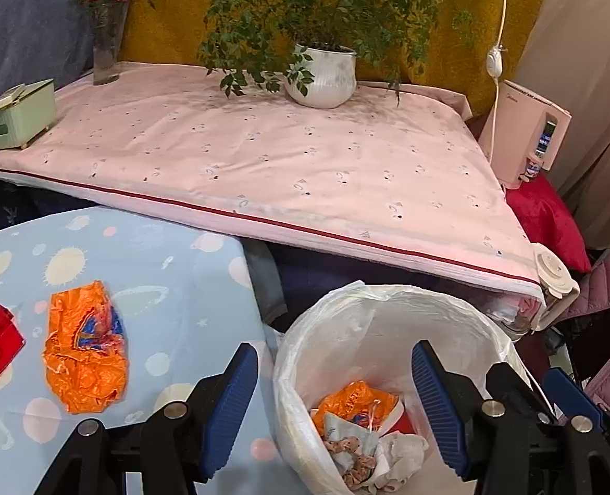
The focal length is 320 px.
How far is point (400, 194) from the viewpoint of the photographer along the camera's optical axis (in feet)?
1.42

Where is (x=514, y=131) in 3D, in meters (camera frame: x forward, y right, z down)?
(0.565, 0.456, -0.266)

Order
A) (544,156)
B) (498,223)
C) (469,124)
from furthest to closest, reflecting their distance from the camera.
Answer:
(469,124)
(544,156)
(498,223)

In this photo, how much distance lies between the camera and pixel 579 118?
0.62 metres

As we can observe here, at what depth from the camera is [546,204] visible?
612 mm

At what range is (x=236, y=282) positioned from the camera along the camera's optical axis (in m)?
0.33

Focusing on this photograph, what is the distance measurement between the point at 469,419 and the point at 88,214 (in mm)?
485

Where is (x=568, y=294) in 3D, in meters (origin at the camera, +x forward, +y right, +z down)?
(0.524, 0.575, 0.098)

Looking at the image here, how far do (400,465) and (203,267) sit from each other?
34.5cm

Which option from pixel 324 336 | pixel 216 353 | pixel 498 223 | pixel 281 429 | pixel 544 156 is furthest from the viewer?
pixel 544 156

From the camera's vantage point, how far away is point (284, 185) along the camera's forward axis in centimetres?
40.6

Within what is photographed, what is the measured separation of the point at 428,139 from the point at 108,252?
2.003ft

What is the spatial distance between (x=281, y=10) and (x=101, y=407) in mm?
749

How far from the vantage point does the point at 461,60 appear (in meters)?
0.67

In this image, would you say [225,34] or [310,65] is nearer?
[225,34]

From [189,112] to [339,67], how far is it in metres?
0.32

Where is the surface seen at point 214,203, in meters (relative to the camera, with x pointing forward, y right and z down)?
(0.370, -0.108, -0.052)

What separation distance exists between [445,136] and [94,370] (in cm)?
75.6

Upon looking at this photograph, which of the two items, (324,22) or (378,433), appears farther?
(324,22)

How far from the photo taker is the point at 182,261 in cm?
34.0

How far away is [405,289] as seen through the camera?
320 mm

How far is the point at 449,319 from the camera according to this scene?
0.32 meters

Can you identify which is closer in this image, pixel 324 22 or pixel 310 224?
pixel 310 224
